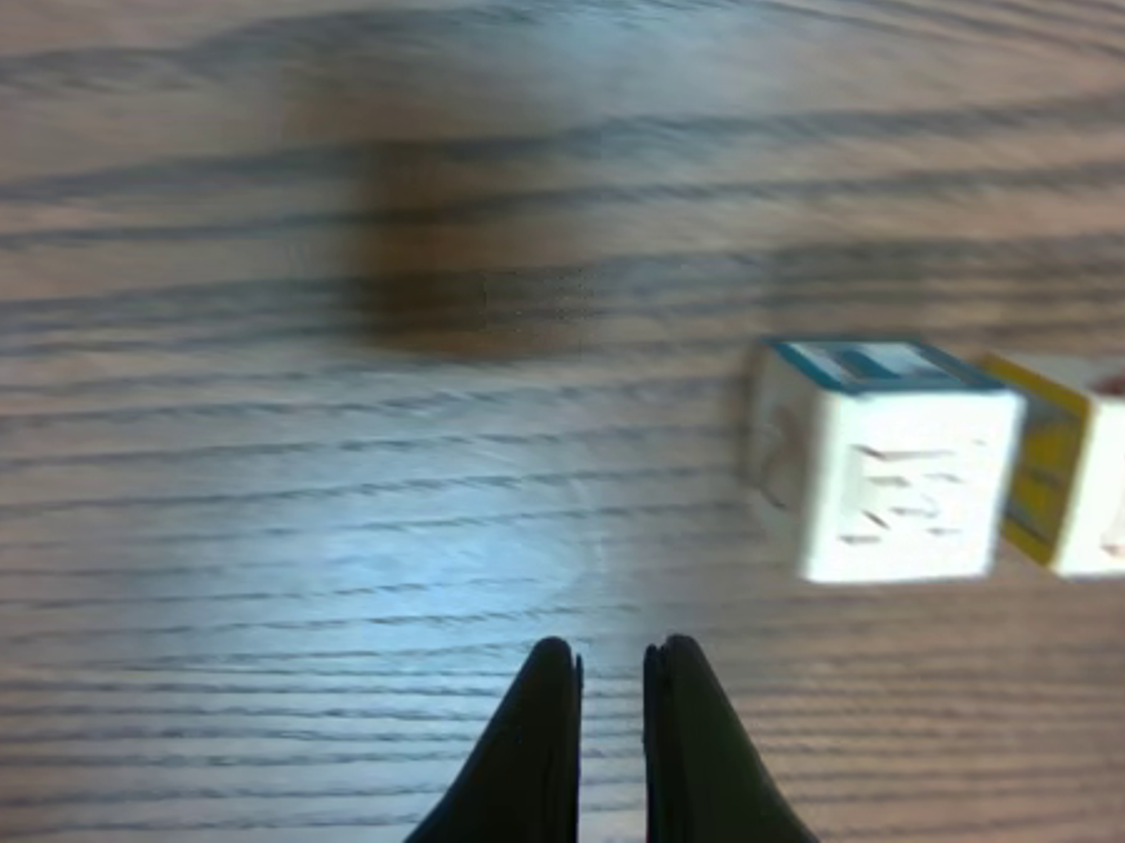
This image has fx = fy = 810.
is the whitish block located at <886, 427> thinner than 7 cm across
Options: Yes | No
Yes
